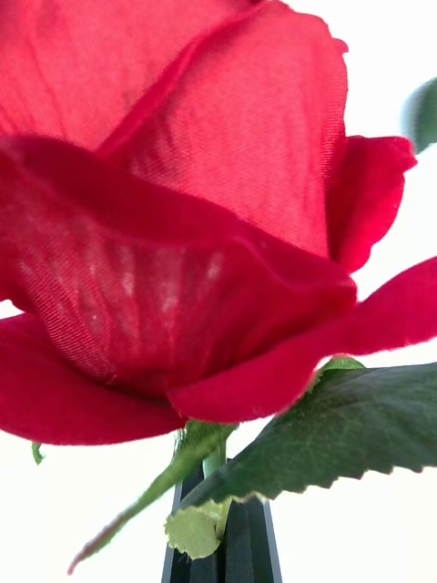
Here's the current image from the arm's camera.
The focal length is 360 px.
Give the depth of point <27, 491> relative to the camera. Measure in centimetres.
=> about 25.0 centimetres
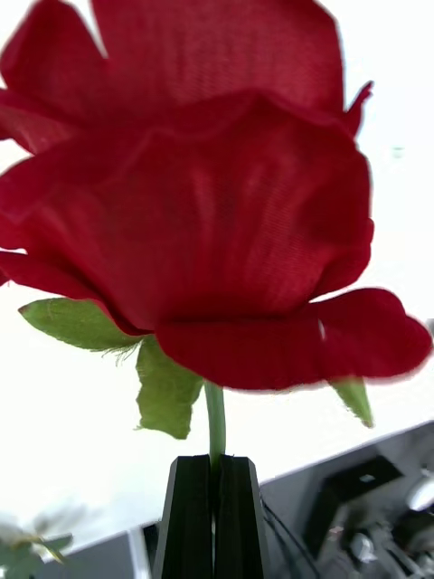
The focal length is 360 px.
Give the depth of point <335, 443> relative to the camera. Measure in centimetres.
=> about 54.1 centimetres
